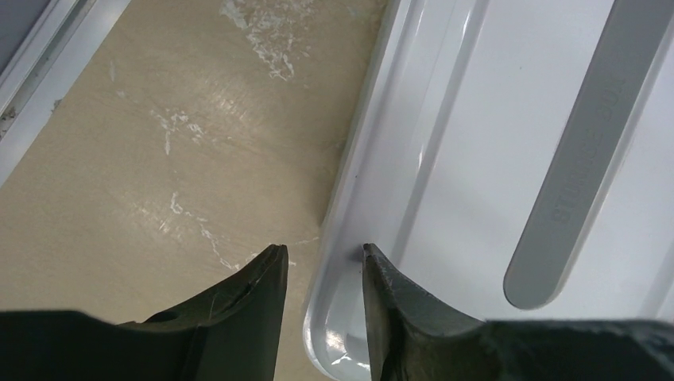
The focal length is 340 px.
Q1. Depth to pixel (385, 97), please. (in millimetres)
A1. 138

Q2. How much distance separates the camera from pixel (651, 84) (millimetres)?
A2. 157

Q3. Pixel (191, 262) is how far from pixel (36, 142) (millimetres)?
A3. 146

